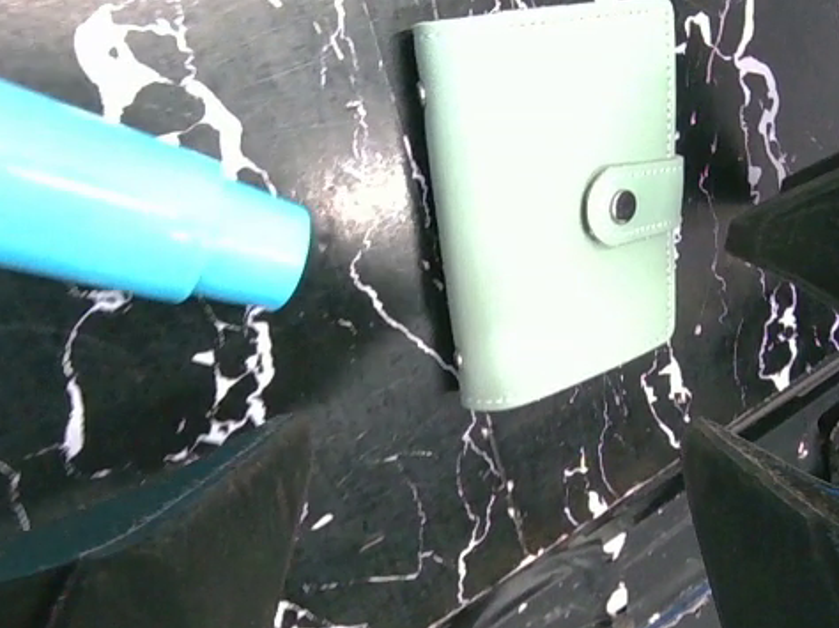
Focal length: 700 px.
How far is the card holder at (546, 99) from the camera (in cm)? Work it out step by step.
Physical size ≈ 10.3 cm
Edges: (541, 9), (586, 377)
Size in pixels = √((586 − 541)² + (377 − 9)²) = 371 px
Distance from the camera = focal length × physical size / size in pixels = 700 × 10.3 / 371 = 19.4 cm
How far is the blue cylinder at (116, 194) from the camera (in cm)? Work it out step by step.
Physical size ≈ 3.0 cm
Edges: (85, 283), (139, 131)
Size in pixels = √((139 − 85)² + (283 − 131)²) = 161 px
Distance from the camera = focal length × physical size / size in pixels = 700 × 3.0 / 161 = 13.0 cm
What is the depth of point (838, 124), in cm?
26.8
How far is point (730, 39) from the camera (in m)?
0.225
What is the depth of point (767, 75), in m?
0.239
